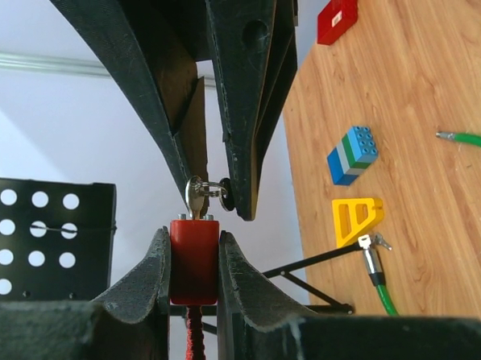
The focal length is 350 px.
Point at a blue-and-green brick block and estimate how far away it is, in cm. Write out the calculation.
Position in the image: (353, 155)
Opposite edges: (331, 174), (372, 135)
Size in pixels = √((372 − 331)² + (174 − 135)²) = 57 px
True size ≈ 10.1 cm
Depth = focal length × true size ÷ size in pixels = 350 × 10.1 ÷ 57 = 62.0 cm
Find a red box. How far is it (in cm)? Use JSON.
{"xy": [337, 19], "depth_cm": 68.3}
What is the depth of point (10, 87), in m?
0.911
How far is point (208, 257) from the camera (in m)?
0.123
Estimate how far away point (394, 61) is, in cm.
55.2
